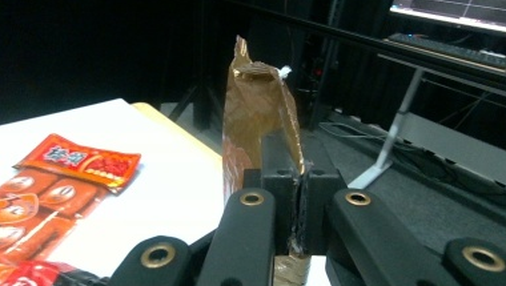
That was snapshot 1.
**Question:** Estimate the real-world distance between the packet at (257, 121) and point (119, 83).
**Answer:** 1465 mm

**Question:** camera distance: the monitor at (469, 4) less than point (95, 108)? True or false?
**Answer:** False

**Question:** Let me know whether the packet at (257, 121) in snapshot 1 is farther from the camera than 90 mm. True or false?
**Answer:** True

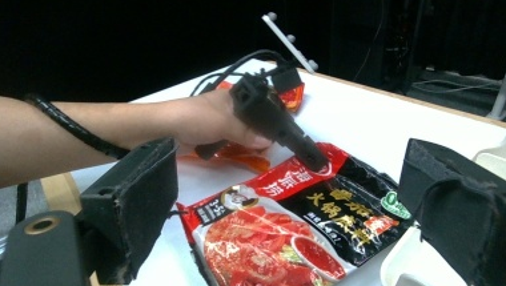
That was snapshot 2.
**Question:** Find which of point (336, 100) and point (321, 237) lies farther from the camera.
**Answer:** Point (336, 100)

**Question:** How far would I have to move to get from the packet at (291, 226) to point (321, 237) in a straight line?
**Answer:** 28 mm

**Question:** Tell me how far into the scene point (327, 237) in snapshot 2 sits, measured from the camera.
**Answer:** 256 mm

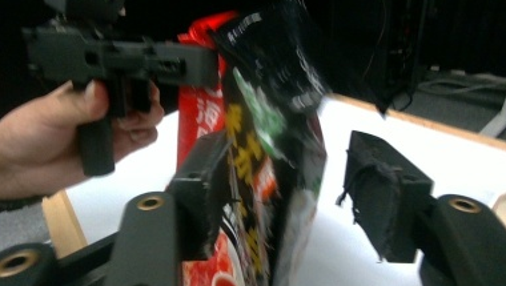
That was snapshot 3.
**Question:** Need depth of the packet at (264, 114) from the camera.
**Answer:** 104 mm

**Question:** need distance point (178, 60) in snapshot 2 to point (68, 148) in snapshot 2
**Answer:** 1155 mm

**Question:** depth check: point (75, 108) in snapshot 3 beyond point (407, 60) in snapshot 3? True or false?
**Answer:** False

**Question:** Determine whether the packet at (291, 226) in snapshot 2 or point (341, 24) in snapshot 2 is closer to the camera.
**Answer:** The packet at (291, 226) in snapshot 2

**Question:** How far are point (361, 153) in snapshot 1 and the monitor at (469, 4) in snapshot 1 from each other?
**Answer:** 948 mm

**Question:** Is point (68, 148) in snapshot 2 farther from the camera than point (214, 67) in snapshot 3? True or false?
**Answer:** True

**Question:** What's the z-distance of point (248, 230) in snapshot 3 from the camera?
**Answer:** 125 mm

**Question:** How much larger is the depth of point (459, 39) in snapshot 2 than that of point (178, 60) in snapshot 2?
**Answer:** 478 mm

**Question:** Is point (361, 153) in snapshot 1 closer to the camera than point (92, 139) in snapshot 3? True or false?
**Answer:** False

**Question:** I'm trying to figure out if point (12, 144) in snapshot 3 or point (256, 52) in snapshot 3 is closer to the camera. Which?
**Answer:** Point (256, 52) in snapshot 3

